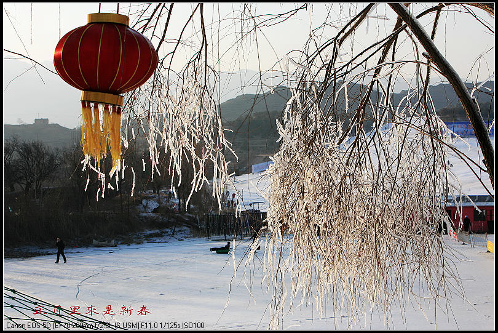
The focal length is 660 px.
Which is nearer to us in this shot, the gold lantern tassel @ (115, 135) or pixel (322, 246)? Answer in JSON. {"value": "gold lantern tassel @ (115, 135)"}
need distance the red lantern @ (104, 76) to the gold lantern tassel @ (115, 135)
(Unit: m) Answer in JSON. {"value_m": 0.23}
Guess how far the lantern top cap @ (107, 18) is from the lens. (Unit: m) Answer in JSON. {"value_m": 2.59}
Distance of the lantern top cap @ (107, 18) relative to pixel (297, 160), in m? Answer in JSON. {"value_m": 1.03}
